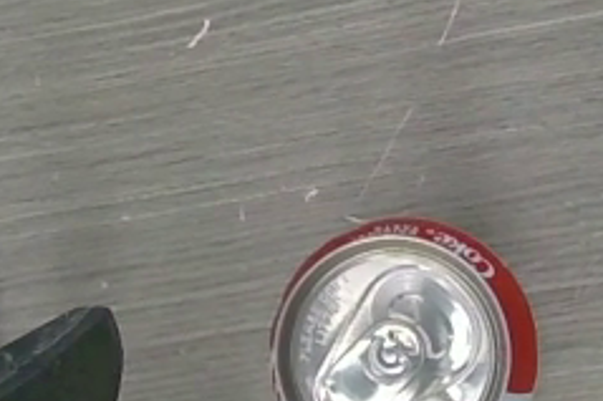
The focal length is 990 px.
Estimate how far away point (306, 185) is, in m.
0.347
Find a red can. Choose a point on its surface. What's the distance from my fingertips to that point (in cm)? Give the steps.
Where the fingertips would meet: at (388, 332), depth ≈ 14.9 cm
Red can: at (402, 334), depth ≈ 22.3 cm
Ahead = object depth − fingertip depth = 22.3 − 14.9 = 7.4 cm
Right of the fingertips ≈ 0.2 cm
Down from the fingertips ≈ 0.9 cm
Distance = √(ahead² + right² + down²) = √(7.4² + 0.2² + 0.9²) = 7.5 cm
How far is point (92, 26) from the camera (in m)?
0.364
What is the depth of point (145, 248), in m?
0.352
